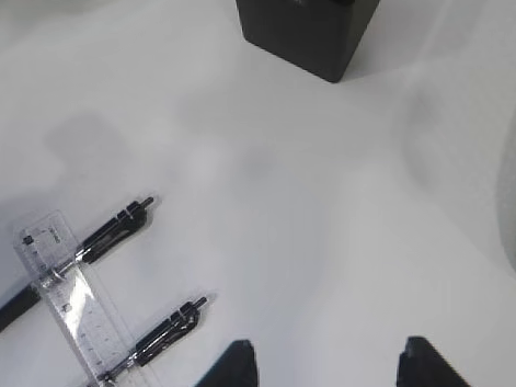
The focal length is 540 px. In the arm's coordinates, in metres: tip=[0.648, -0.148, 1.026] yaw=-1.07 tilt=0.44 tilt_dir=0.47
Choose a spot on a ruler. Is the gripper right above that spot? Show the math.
Ruler: pixel (47, 245)
Going straight down, the gripper lands at: (313, 284)
Error right in the image: about -0.172 m
Error up in the image: about 0.027 m
Image right, in the arm's axes = (cos(yaw), sin(yaw)) = (cos(-1.07), sin(-1.07)) = (0.480, -0.877)
Image up, in the arm's axes = (-sin(yaw), cos(yaw)) = (0.877, 0.480)
Move = error right * image right + error up * image up = -0.172 * (0.480, -0.877) + 0.027 * (0.877, 0.480) = (-0.059, 0.164) m
New position = tip + move = (0.648, -0.148) + (-0.059, 0.164) = (0.589, 0.016) m
Length of the move = sqrt((-0.059)^2 + 0.164^2) = 0.174 m
Lined up (within 0.02 m)? 0.174 >= 0.02, so no
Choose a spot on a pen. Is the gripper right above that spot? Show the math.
Pen: pixel (181, 322)
Going straight down, the gripper lands at: (313, 284)
Error right in the image: about -0.083 m
Error up in the image: about -0.023 m
Image right, in the arm's axes = (cos(yaw), sin(yaw)) = (cos(-1.07), sin(-1.07)) = (0.480, -0.877)
Image up, in the arm's axes = (-sin(yaw), cos(yaw)) = (0.877, 0.480)
Move = error right * image right + error up * image up = -0.083 * (0.480, -0.877) + (-0.023) * (0.877, 0.480) = (-0.060, 0.062) m
New position = tip + move = (0.648, -0.148) + (-0.060, 0.062) = (0.588, -0.086) m
Length of the move = sqrt((-0.060)^2 + 0.062^2) = 0.086 m
Lined up (within 0.02 m)? 0.086 >= 0.02, so no
